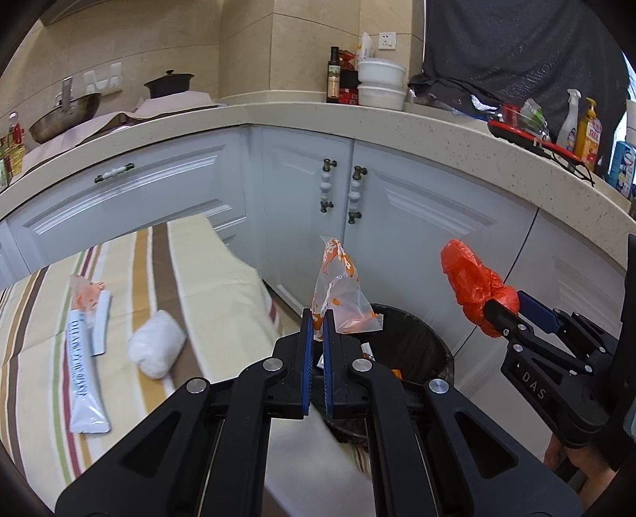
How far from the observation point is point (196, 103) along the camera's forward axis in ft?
1.921

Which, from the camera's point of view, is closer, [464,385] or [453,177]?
[453,177]

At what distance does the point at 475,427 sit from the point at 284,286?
0.858m

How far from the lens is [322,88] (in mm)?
805

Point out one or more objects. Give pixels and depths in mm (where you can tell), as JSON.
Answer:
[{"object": "soft white wad", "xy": [157, 344], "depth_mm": 149}, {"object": "striped cloth", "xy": [199, 278], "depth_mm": 258}, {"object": "speckled stone counter", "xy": [358, 115], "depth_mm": 356}, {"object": "long white tube-shaped packet", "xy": [82, 382]}, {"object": "dark glass bottle", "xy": [334, 76]}, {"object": "smaller pale wrapper", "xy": [99, 318]}]

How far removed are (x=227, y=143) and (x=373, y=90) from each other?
51.9 cm

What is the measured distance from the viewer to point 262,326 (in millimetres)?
216

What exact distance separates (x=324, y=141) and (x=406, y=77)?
0.610 metres

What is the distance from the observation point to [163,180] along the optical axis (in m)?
0.545

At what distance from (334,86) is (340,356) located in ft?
2.975

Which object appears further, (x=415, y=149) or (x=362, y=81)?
(x=362, y=81)

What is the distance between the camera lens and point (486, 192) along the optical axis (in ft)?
0.910

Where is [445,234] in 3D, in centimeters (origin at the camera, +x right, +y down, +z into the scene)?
(20.4, -3.8, 35.9)

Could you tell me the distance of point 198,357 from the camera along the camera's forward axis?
17.7cm

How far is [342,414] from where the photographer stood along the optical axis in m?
0.065

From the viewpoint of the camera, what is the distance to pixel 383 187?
41.6 centimetres

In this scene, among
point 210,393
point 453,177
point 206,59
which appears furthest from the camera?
point 206,59

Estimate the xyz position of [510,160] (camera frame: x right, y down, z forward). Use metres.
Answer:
(0.232, -0.117, 0.212)
